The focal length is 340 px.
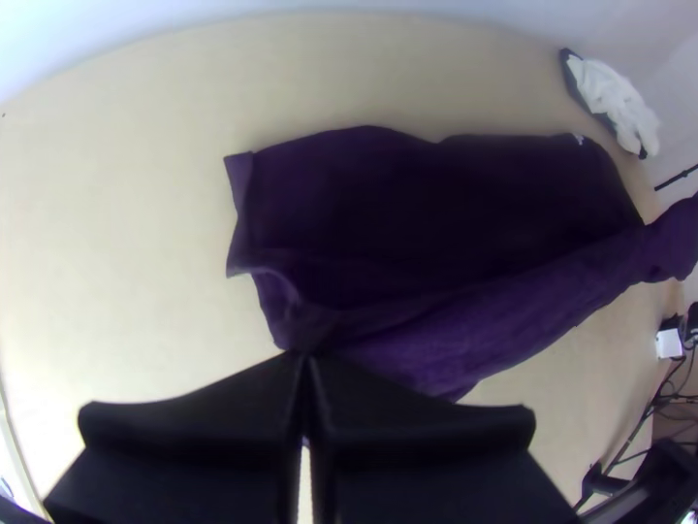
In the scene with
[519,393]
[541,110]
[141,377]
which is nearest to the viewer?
[141,377]

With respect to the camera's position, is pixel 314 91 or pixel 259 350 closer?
pixel 259 350

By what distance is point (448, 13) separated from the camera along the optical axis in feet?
1.740

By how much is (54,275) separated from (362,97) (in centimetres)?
35.3

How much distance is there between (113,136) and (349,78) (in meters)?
0.260

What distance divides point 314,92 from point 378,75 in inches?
3.55

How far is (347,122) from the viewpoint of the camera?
0.319 m

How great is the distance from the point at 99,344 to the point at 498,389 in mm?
363

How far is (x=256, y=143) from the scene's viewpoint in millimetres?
286

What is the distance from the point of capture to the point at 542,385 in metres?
0.310

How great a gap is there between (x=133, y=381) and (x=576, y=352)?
47.1 cm

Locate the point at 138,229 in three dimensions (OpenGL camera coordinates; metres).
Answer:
(-0.174, 0.028, -0.237)

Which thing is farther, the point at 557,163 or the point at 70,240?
the point at 557,163

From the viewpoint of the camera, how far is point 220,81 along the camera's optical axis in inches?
11.62

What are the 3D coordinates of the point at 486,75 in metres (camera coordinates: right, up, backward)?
(0.217, 0.279, -0.420)

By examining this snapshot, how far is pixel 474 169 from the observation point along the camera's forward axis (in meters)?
0.312

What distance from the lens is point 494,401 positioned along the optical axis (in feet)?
0.939

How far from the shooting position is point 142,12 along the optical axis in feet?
1.016

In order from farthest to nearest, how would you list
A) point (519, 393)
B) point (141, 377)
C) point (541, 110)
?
point (541, 110) > point (519, 393) > point (141, 377)

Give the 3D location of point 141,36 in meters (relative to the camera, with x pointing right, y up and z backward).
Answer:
(-0.300, 0.350, -0.348)

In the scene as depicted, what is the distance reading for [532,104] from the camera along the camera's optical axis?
1.437 ft

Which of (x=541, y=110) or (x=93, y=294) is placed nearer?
(x=93, y=294)

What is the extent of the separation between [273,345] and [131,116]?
0.864ft
